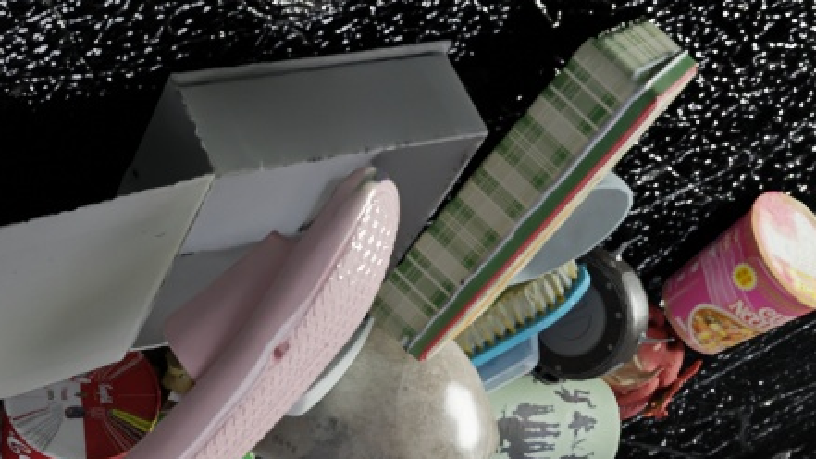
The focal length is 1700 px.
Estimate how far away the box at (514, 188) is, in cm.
92.4
